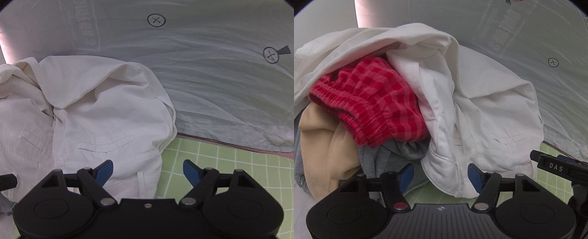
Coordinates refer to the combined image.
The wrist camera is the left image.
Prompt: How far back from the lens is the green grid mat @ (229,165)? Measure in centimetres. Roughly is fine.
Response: 21 cm

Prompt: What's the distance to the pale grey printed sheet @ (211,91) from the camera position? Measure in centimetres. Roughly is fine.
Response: 24 cm

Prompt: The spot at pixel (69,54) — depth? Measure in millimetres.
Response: 285 mm

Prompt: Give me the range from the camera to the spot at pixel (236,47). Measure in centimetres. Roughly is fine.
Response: 17 cm

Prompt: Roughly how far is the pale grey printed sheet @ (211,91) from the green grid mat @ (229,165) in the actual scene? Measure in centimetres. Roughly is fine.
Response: 14 cm

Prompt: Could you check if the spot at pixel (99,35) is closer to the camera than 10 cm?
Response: No

